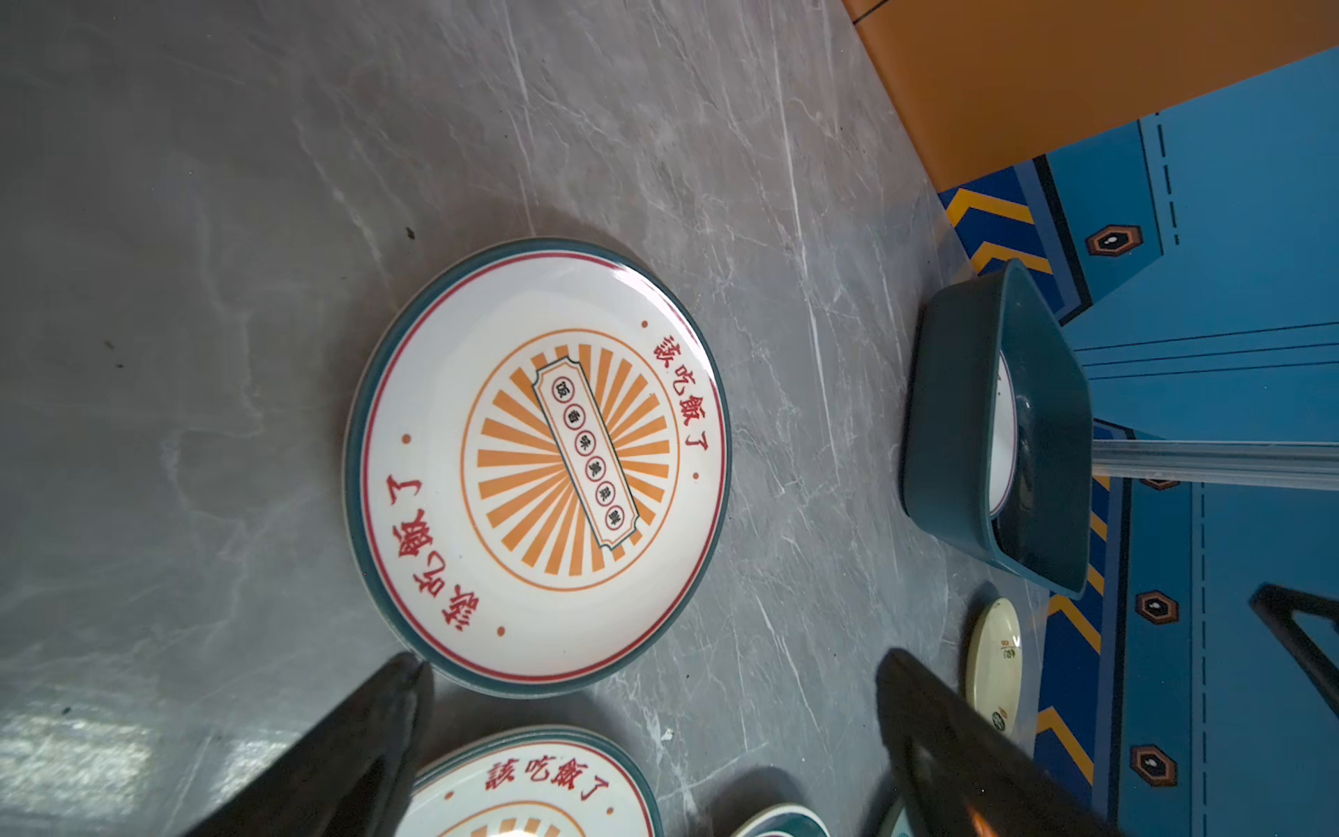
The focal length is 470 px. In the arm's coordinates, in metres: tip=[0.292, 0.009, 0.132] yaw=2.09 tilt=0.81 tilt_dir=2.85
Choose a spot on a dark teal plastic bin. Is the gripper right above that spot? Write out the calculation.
Dark teal plastic bin: at (987, 315)
Where the gripper would land: (467, 561)
Error right in the image ≈ 0.394 m
Error up in the image ≈ 0.139 m
Image right, in the arm's axes = (cos(yaw), sin(yaw)) = (cos(2.09), sin(2.09)) = (-0.496, 0.868)
Image up, in the arm's axes = (-sin(yaw), cos(yaw)) = (-0.868, -0.496)
Move = error right × image right + error up × image up = 0.394 × (-0.496, 0.868) + 0.139 × (-0.868, -0.496) = (-0.316, 0.273) m
Goal = tip + move = (0.292, 0.009) + (-0.316, 0.273) = (-0.024, 0.282) m
Length of the move = √((-0.316)² + 0.273²) = 0.418 m
Lined up (within 0.02 m)? 0.418 ≥ 0.02, so no
